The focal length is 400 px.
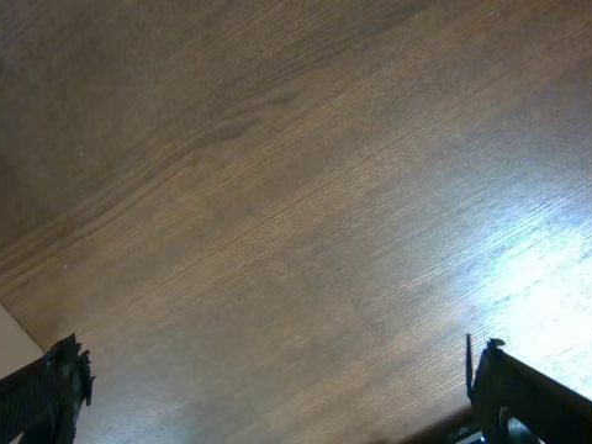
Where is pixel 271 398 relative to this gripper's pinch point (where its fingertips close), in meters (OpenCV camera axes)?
(-0.018, 0.127, 0.270)

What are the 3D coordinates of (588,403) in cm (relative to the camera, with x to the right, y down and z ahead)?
(4.9, 3.0, 6.8)

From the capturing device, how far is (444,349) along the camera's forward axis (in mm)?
353

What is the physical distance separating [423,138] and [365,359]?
0.20 m

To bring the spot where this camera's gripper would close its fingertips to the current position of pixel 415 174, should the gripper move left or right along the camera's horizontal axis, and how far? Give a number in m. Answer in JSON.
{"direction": "right", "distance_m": 0.101}

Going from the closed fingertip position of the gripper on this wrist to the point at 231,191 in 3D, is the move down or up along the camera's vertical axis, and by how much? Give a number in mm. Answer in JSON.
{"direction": "up", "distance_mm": 60}

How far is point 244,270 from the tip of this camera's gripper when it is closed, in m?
0.26

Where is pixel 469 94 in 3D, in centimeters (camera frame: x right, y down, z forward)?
(13.7, -10.1, 32.2)

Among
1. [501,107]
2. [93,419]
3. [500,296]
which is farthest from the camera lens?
[93,419]

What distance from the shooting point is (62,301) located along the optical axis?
1.176 ft

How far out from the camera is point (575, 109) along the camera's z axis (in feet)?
1.05

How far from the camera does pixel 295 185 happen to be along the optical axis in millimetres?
336

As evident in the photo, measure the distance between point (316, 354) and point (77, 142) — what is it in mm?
280

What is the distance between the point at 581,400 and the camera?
69mm

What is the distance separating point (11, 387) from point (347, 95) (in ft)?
0.99

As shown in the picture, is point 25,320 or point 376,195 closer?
point 376,195

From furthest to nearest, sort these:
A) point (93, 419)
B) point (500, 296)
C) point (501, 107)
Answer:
point (93, 419), point (500, 296), point (501, 107)

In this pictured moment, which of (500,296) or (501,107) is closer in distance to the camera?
(501,107)

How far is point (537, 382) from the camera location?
0.245ft

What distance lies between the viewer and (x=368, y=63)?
321 mm

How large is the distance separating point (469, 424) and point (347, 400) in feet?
0.36

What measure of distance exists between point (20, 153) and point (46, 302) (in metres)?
0.14

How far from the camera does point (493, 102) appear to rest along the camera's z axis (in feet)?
1.06

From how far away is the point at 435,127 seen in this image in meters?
0.33

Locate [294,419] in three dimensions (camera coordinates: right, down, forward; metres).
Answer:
(-0.002, 0.182, 0.368)

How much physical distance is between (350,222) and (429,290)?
0.09 m

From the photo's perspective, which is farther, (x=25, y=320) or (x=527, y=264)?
(x=25, y=320)
